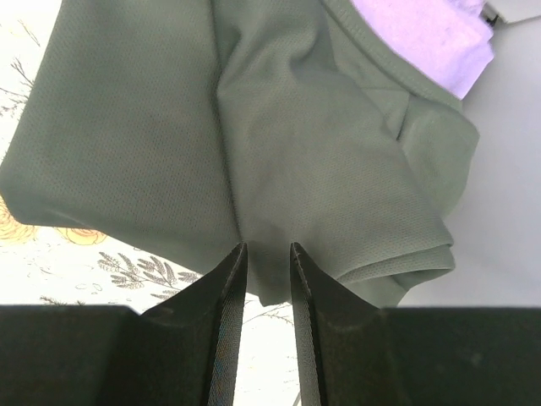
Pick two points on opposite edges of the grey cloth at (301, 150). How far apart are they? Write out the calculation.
True span ~ 24.5 cm
Opposite edges: (43, 62), (455, 203)
Apparent span = sqrt((455 - 43)**2 + (203 - 62)**2) = 435 px
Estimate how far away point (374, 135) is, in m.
0.17
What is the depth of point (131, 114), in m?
0.14
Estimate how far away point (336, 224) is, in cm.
15.5
